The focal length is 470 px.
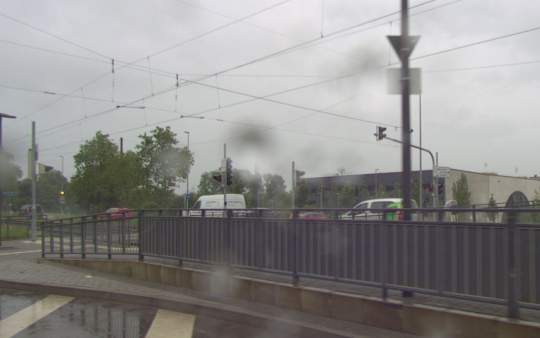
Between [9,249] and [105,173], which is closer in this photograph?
[9,249]

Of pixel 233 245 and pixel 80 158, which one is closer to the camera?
pixel 233 245

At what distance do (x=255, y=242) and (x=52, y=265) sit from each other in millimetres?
6978

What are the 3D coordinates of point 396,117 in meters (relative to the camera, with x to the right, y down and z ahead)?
(1.38, -0.55, 4.98)

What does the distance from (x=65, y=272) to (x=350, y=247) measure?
24.0 ft

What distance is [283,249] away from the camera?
6217 mm

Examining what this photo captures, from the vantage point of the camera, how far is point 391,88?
17.1 ft

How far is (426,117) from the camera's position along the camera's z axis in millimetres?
31923

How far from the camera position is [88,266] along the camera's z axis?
10693 millimetres

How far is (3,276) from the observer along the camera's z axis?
9.94 m

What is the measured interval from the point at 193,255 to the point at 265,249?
5.96 feet

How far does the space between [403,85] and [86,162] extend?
3062 inches

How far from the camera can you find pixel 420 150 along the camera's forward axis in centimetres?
3072

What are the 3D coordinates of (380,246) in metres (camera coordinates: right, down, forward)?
(1.22, 0.83, 5.03)

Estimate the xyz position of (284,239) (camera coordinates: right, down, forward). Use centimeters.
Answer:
(20, 92, 626)

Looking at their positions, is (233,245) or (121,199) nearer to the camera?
(233,245)

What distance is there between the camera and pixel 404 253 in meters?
4.72

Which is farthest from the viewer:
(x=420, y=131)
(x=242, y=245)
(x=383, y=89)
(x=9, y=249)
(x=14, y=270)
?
(x=420, y=131)

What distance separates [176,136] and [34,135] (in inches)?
1662

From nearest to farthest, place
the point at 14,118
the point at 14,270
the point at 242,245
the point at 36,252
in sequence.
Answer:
the point at 242,245, the point at 14,270, the point at 36,252, the point at 14,118

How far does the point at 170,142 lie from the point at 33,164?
138 feet

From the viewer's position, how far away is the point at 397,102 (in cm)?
500

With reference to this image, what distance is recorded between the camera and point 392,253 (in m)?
4.92
